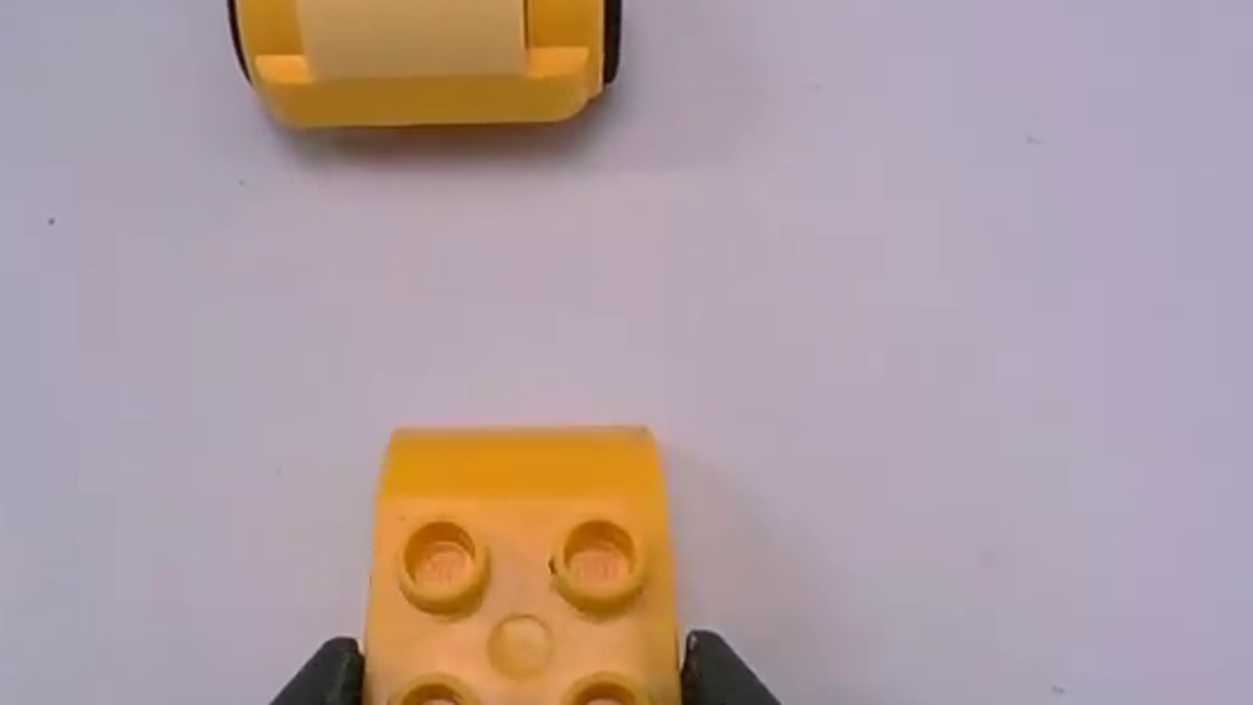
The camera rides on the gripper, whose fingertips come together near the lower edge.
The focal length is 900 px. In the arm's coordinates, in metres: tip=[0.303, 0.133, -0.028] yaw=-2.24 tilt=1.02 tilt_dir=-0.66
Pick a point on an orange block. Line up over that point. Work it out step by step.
Orange block: pixel (519, 653)
Spot straight below the gripper: (528, 687)
Error right in the picture: about -0.001 m
Error up in the picture: about 0.001 m
Picture right, in the arm's axes = (cos(yaw), sin(yaw)) = (cos(-2.24), sin(-2.24)) = (-0.620, -0.784)
Picture up, in the arm's axes = (-sin(yaw), cos(yaw)) = (0.784, -0.620)
Move = error right * picture right + error up * picture up = -0.001 * (-0.620, -0.784) + 0.001 * (0.784, -0.620) = (0.001, 0.000) m
Target = tip + move = (0.303, 0.133) + (0.001, 0.000) = (0.304, 0.133) m
Length of the move = sqrt(0.001^2 + 0.000^2) = 0.001 m
Lined up to begin with (within 0.02 m)? 0.001 < 0.02, so yes
